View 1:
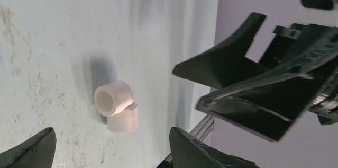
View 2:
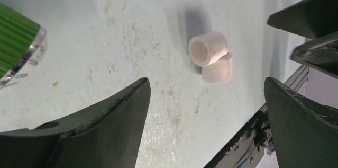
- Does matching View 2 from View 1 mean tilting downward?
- Yes.
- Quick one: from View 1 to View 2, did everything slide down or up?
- Up.
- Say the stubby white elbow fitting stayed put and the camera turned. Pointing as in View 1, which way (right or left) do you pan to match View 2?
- Left.
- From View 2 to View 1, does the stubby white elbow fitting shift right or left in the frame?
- Left.
